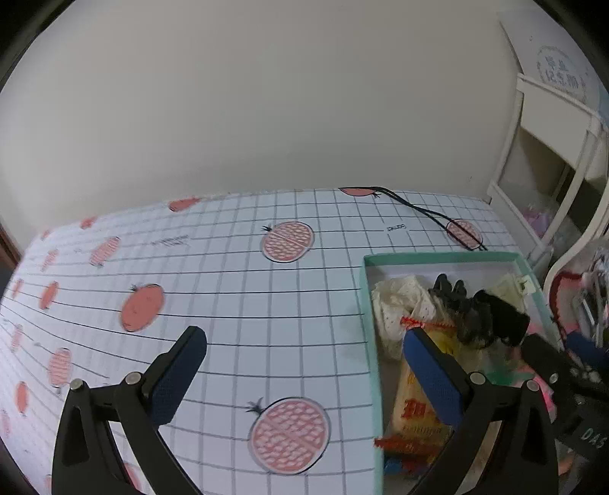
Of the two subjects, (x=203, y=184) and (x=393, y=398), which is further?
(x=203, y=184)

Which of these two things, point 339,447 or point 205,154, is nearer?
point 339,447

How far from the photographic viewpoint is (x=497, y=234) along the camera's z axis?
28.3 centimetres

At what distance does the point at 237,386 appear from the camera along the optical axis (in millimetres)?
174

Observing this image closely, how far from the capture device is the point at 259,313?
0.728ft

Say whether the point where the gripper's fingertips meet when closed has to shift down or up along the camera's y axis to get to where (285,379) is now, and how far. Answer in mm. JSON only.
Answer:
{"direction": "down", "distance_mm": 64}

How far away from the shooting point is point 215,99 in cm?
30.3

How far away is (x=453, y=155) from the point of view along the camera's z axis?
364 mm

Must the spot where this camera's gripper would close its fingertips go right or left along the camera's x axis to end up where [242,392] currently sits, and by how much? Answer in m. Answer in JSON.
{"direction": "left", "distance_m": 0.051}

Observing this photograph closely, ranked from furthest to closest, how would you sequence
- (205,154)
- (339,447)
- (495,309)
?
(205,154)
(495,309)
(339,447)

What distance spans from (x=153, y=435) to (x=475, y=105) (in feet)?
1.80

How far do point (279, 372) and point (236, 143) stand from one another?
37.1 cm

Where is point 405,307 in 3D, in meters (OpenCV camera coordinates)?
(0.083, 0.037, 0.175)

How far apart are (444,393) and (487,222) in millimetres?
374

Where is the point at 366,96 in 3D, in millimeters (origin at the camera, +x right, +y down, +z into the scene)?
(104, -272, 304)

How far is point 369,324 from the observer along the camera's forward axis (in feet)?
0.62

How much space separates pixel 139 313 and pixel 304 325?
193 millimetres

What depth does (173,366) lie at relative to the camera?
6.9 cm

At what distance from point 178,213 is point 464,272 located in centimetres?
41.8

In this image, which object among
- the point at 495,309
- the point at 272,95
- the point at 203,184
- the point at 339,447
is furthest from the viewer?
the point at 203,184

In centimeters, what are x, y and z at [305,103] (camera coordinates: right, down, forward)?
(0.4, -25.8, 32.0)

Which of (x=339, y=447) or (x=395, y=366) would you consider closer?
(x=339, y=447)

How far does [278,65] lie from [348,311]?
0.36 meters

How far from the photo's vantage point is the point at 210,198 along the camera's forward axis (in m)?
0.36

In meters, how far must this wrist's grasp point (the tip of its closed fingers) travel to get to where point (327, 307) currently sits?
0.10

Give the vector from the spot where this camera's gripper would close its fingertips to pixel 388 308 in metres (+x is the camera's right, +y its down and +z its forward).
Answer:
(0.068, 0.002, 0.046)

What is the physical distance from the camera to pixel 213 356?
192 millimetres
